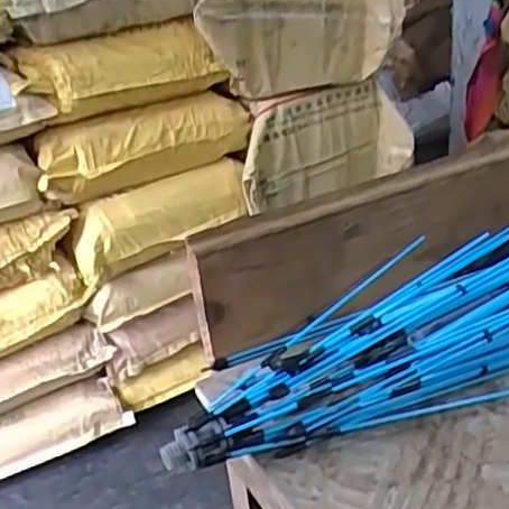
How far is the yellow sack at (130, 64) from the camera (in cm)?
131.3
